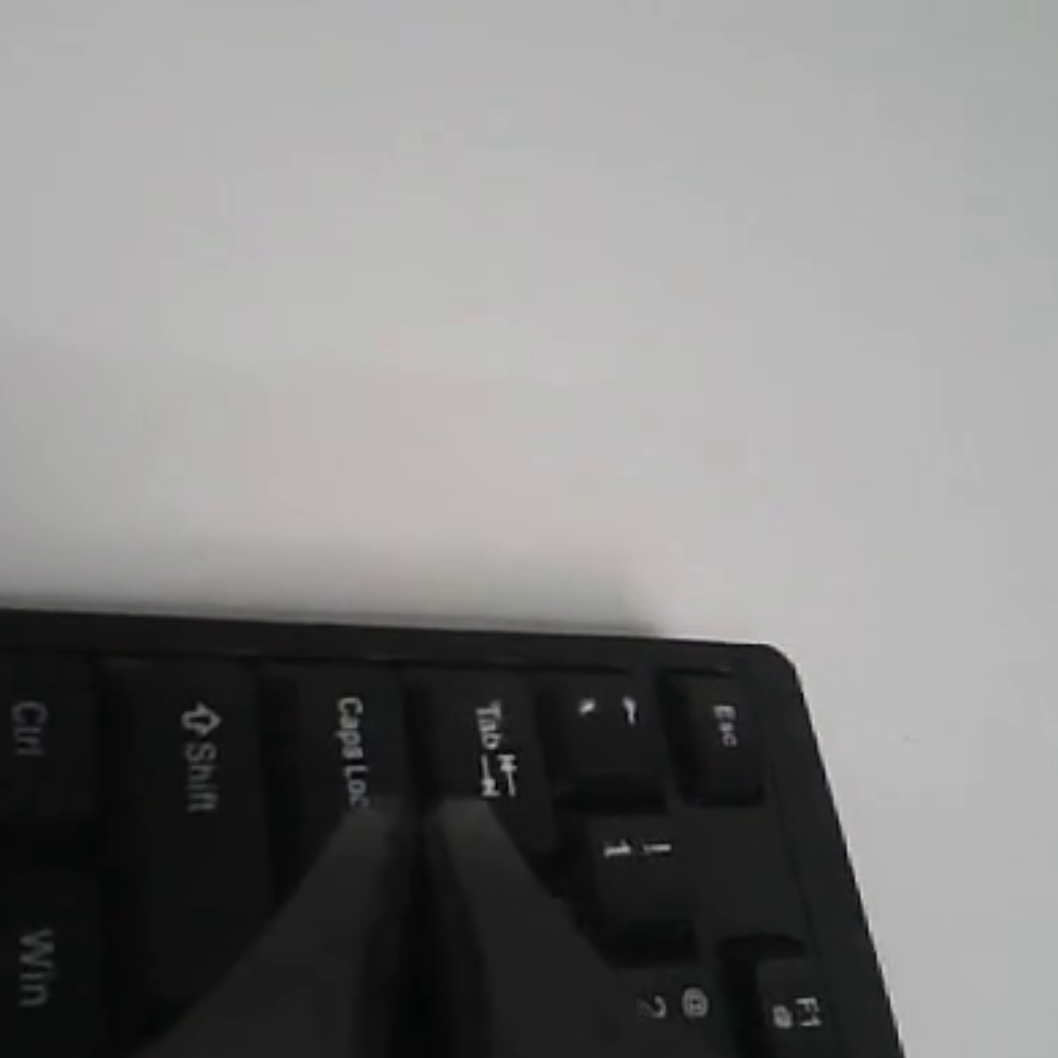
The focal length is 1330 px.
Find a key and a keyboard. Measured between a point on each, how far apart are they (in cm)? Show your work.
Key: pixel (6, 718), depth ≈ 14.3 cm
Keyboard: pixel (12, 832), depth ≈ 13.9 cm
Offset in the image plane ≈ 1.2 cm
Depth offset = 14.3 - 13.9 = 0.4 cm
Distance = √(offset in the image plane² + depth offset²) = √(1.2² + 0.4²) = 1.3 cm
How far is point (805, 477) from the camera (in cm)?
25.0
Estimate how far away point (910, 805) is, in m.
0.228
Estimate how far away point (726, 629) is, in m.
0.225
